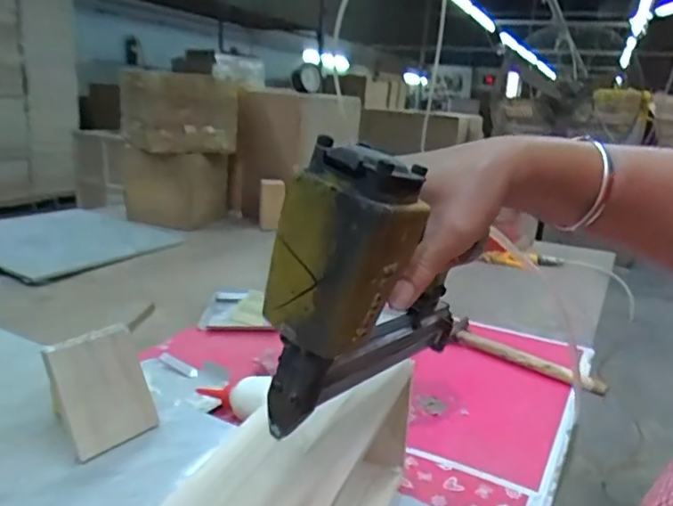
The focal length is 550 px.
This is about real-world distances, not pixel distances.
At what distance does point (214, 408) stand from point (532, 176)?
1.578 feet

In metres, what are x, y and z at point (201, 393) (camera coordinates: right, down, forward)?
(-0.166, 0.173, 0.680)

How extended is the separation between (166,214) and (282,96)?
47.3cm

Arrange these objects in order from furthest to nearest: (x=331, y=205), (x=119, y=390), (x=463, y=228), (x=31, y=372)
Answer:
(x=31, y=372)
(x=119, y=390)
(x=463, y=228)
(x=331, y=205)

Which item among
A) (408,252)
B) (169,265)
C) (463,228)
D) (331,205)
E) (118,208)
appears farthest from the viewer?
(118,208)

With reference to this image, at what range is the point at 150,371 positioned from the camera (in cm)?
74.0

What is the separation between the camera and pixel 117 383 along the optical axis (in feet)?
1.871

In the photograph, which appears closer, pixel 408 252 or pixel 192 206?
pixel 408 252

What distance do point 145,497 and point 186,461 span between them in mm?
59

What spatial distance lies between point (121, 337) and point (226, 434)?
0.509ft

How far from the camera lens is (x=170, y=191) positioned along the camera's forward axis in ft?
4.965

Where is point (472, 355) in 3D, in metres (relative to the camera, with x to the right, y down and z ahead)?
(0.200, 0.150, 0.814)

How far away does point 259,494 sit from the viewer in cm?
32.6

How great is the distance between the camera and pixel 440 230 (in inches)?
12.65

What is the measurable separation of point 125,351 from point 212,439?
133 mm

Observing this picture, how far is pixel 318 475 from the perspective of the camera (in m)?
0.345

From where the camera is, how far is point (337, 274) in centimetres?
26.3

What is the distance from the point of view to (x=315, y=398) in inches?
12.46

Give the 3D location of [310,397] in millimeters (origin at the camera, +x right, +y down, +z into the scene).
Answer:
(-15, 82, 311)

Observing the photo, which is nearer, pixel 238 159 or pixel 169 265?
pixel 169 265

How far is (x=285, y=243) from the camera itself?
27.4 cm

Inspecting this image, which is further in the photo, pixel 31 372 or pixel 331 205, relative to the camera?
pixel 31 372

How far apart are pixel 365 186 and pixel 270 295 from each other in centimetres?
8.1
